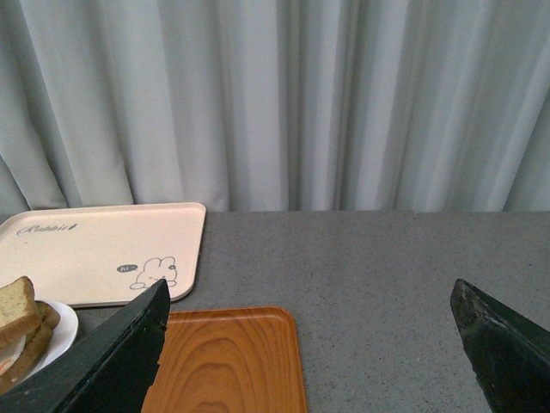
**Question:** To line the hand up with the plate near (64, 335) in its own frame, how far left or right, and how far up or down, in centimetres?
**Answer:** Go 25.8 centimetres to the left and 25.9 centimetres down.

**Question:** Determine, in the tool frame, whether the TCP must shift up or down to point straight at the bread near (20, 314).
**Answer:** It's down in the gripper's frame.

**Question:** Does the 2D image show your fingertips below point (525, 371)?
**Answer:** No.

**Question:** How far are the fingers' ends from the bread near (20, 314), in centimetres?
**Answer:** I estimate 39.5 centimetres.

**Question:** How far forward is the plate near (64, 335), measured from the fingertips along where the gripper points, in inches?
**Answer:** 7.7 inches more.

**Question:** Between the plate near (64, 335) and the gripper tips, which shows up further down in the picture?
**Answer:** The plate near (64, 335) is further down in the picture.

